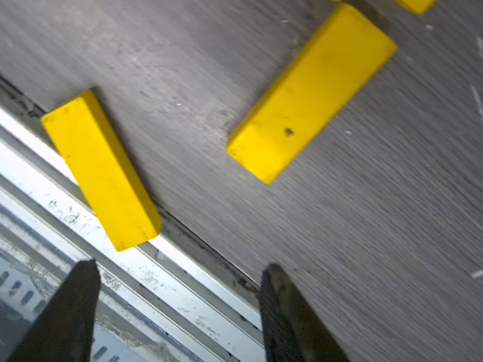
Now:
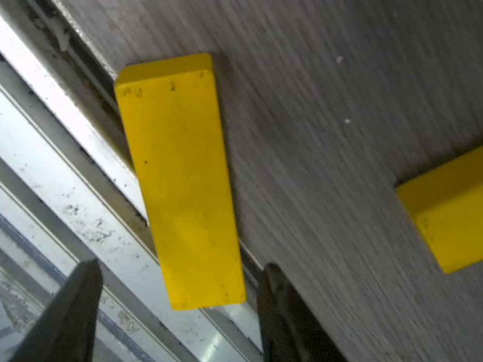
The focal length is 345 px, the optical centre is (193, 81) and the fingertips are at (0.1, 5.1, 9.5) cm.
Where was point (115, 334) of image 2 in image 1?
[107, 293]
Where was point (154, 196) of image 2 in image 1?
[80, 176]
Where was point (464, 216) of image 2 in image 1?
[253, 141]
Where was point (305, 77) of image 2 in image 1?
[144, 86]
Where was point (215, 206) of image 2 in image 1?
[113, 173]
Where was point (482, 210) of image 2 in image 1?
[260, 135]
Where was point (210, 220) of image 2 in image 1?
[114, 183]
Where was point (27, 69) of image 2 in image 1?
[12, 127]
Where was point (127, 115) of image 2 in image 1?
[51, 133]
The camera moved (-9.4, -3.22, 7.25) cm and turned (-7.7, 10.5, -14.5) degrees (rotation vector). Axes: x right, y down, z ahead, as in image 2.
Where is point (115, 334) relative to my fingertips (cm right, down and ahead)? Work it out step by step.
Same point in image 1: (107, 293)
Lens distortion: small
Corrected for the turn = (107, 293) rotated by (7.7, -10.5, 14.5) degrees = (-2, 212)
Shift in y = 212 - 334 = -122 px
Pixels from centre = 212 - 81 = 131 px
Depth = (focal length × move down - pixels from centre × move ahead) / shift = (345 × (-3.22) - 131 × 7.25) / (-122) = (-1110.9 - 949.75) / (-122) = -2060.65 / (-122) = 16.9 cm
Right of the camera ≈ -3.8 cm
Down from the camera ≈ 11.6 cm
Offset = (right, down, depth) - fingertips = (-3.8, 11.6, 16.9) - (0.1, 5.1, 9.5) = (-3.9, 6.5, 7.4) cm
If I closed now, would that point be between the fingertips? no
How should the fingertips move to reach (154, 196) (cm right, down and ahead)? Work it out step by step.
Same point in image 1: (80, 176)
Lens distortion: small
Corrected for the turn = (80, 176) rotated by (7.7, -10.5, 14.5) degrees = (-8, 93)
Shift in x = -8 - 154 = -162 px
Pixels from centre = -8 - 193 = -201 px
Depth = (focal length × move right - pixels from centre × move ahead) / shift = (345 × (-9.4) - (-201) × 7.25) / (-162) = (-3243 - (-1457.25)) / (-162) = -1785.75 / (-162) = 11.0 cm
Right of the camera ≈ -1.2 cm
Down from the camera ≈ 3.4 cm
Offset = (right, down, depth) - fingertips = (-1.2, 3.4, 11.0) - (0.1, 5.1, 9.5) = (-1.3, -1.7, 1.5) cm
If I closed now, would that point be between the fingertips? no
